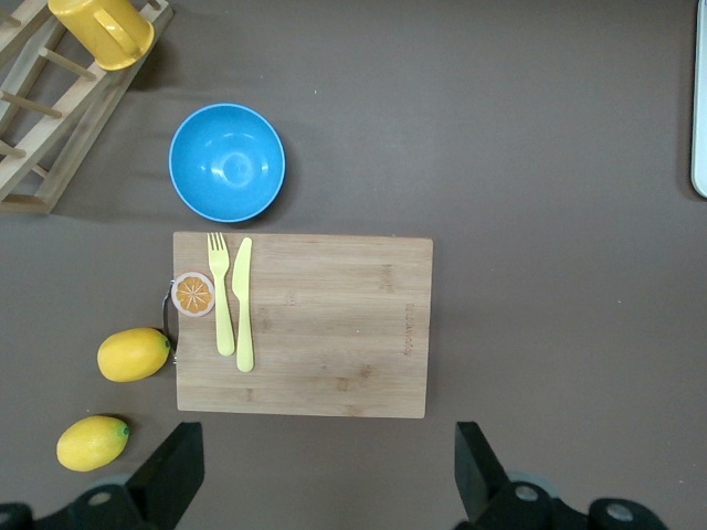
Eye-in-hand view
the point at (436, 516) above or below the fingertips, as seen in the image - below
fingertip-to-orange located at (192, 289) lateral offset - left: 19.9 centimeters
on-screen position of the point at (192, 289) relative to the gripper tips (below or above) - above
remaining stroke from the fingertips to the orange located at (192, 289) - 38.0 centimeters
